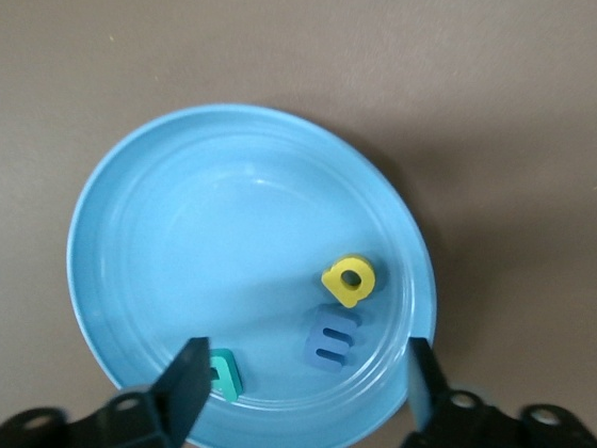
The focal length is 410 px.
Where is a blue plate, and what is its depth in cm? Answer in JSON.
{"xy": [211, 221], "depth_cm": 22.2}
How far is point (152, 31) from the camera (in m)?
0.21
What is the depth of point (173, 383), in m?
0.12
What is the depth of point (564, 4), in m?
0.18
